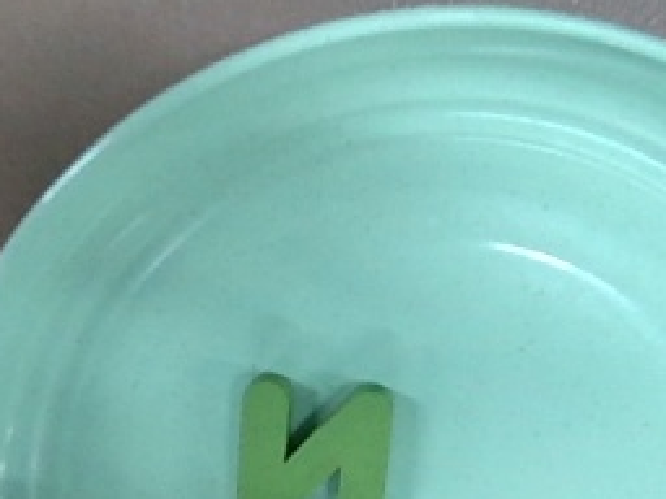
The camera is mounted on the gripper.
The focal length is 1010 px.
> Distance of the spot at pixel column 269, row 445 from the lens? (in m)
~0.197 m
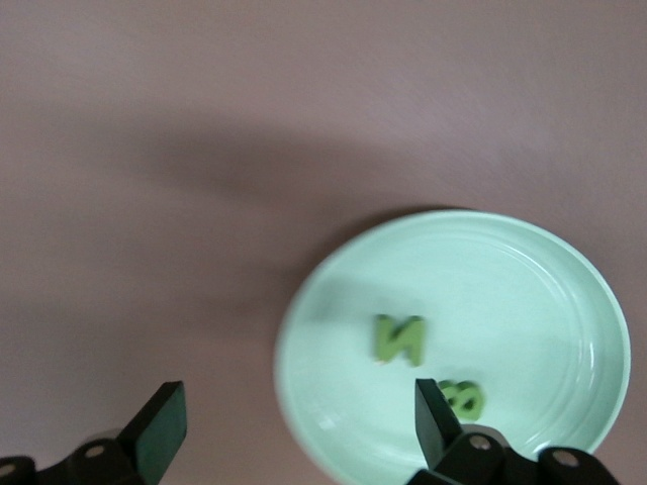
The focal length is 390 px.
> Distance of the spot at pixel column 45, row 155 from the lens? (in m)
~0.235 m
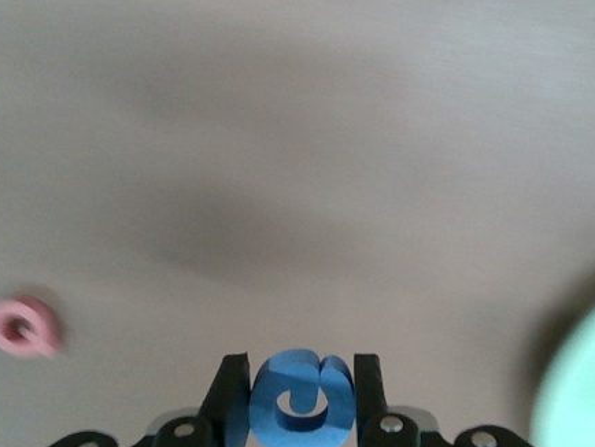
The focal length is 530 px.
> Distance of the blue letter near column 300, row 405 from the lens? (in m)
~0.148 m
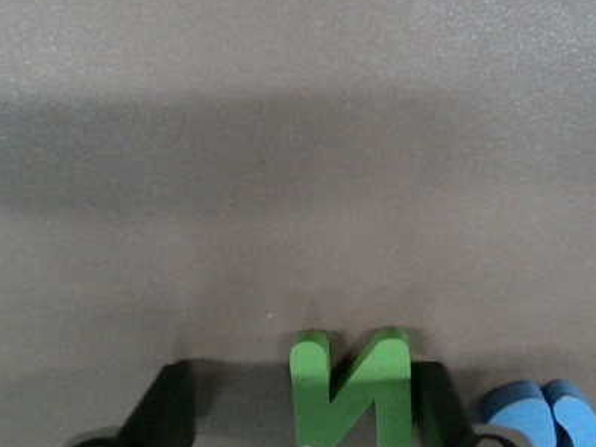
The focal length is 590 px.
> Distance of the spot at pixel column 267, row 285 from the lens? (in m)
~0.151 m
